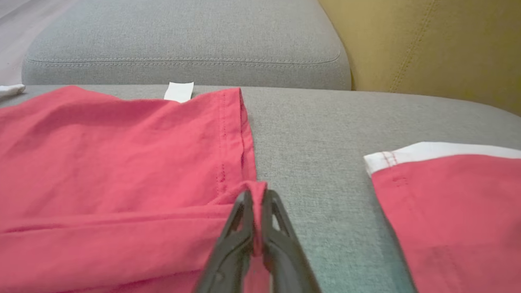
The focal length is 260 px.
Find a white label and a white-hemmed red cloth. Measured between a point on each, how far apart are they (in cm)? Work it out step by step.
White label: at (180, 91), depth ~ 25.6 cm
White-hemmed red cloth: at (484, 230), depth ~ 11.2 cm
Difference in the image plane ~ 20.8 cm
Depth difference = 25.6 - 11.2 = 14.4 cm
Distance = sqrt(difference in the image plane**2 + depth difference**2) = sqrt(20.8**2 + 14.4**2) = 25.3 cm
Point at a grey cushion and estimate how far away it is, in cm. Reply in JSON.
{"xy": [326, 137], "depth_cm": 20.8}
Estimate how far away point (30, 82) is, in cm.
38.7
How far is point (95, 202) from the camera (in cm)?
14.4
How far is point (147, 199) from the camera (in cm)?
14.9
